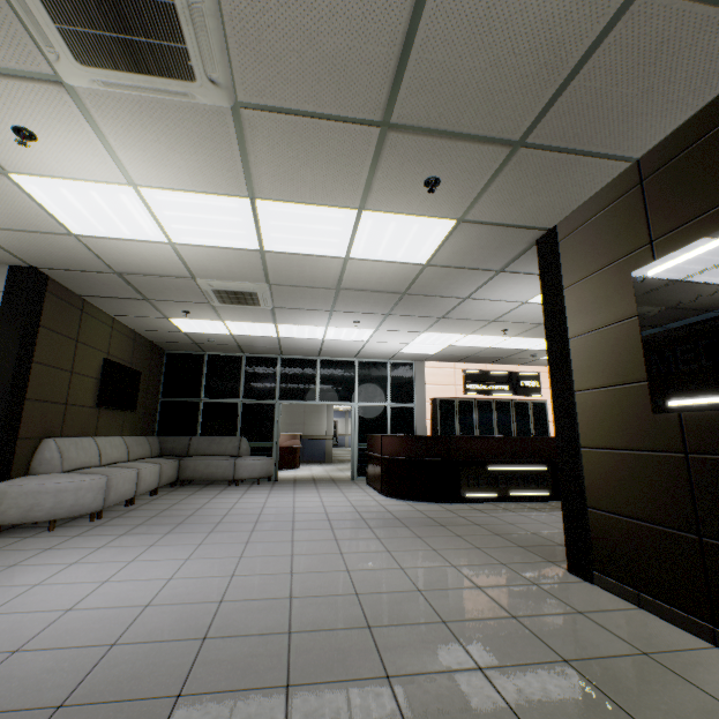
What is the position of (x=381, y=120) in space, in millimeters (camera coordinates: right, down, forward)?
(149, -1625, 2494)

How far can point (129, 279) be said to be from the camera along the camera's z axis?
5.16 metres

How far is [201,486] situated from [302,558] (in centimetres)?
567

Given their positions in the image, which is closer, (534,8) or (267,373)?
(534,8)

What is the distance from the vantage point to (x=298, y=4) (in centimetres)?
181

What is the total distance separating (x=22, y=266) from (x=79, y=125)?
330 centimetres

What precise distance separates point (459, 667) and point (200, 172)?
12.5 ft

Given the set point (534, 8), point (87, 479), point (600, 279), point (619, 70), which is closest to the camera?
point (534, 8)

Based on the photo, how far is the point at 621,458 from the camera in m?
2.91

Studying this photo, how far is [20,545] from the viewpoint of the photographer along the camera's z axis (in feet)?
12.9

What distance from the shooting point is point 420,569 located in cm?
340

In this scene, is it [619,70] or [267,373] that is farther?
[267,373]

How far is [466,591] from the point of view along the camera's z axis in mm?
2936

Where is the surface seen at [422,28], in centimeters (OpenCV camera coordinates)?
(33, -174, 192)

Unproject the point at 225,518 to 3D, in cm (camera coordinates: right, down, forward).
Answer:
(-191, 226, 527)

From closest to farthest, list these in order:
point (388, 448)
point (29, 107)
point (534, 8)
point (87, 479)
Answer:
point (534, 8), point (29, 107), point (87, 479), point (388, 448)

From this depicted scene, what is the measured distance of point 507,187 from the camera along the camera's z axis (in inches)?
125

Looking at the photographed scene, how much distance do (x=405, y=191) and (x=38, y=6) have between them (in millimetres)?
2458

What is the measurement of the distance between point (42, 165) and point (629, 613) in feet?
18.3

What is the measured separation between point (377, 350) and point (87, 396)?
238 inches

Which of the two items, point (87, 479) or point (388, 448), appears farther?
point (388, 448)

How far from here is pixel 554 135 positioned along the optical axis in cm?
261

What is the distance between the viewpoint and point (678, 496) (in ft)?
8.11
